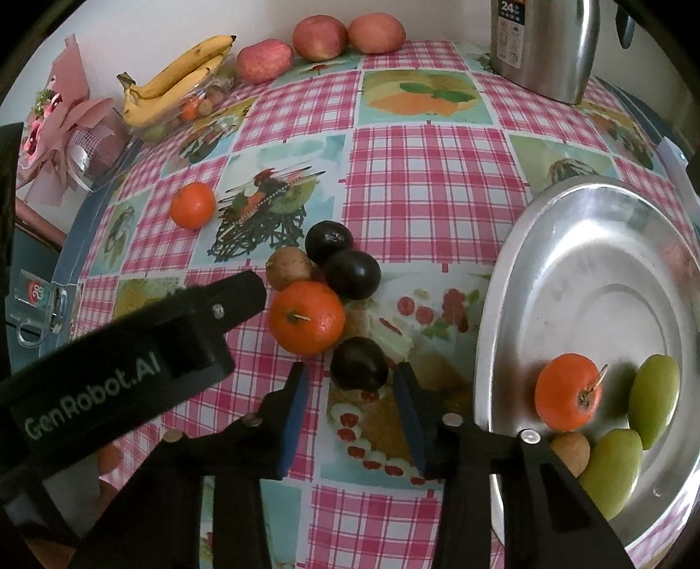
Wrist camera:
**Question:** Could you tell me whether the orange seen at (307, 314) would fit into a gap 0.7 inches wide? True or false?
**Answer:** false

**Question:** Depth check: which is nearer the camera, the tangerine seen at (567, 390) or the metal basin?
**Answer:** the tangerine

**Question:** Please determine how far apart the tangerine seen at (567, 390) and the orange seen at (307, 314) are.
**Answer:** about 5 inches

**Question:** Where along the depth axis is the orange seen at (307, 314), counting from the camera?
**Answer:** about 5 inches

